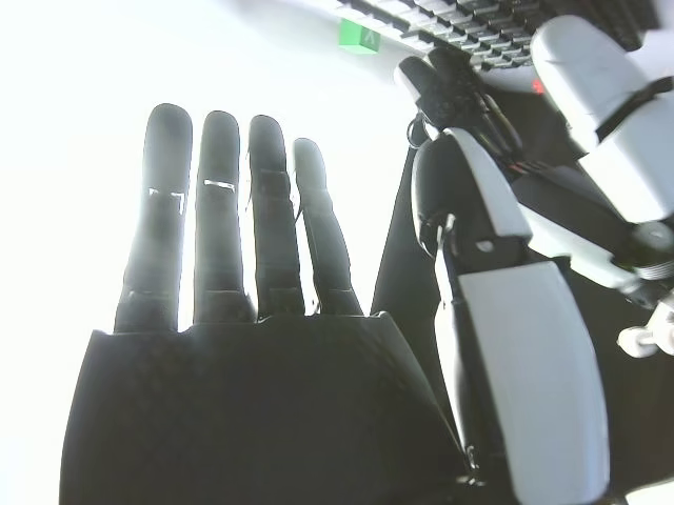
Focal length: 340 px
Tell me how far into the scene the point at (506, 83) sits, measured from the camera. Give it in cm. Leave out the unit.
53.7
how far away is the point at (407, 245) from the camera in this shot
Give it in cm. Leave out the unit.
62.4
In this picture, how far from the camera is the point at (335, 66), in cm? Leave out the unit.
41.2
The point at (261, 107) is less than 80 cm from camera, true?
Yes
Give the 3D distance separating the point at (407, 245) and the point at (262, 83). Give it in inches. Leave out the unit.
14.5
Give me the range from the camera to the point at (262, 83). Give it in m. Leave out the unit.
0.372
